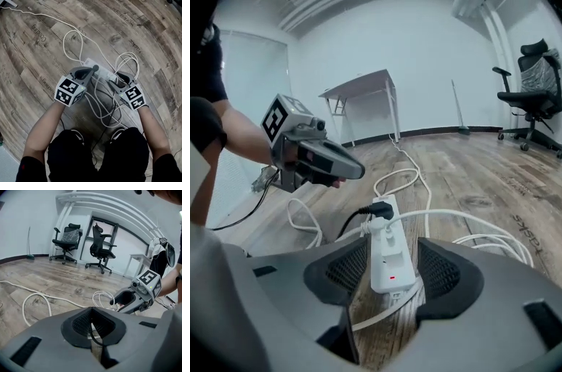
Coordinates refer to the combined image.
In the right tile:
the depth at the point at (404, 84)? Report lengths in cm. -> ~114.5 cm
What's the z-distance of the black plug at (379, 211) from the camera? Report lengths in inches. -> ~7.7 in
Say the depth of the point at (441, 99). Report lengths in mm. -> ~1113 mm
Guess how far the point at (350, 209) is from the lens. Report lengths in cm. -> ~32.1 cm
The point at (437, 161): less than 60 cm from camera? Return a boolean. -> true
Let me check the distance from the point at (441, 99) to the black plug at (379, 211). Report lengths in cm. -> ~178.3 cm
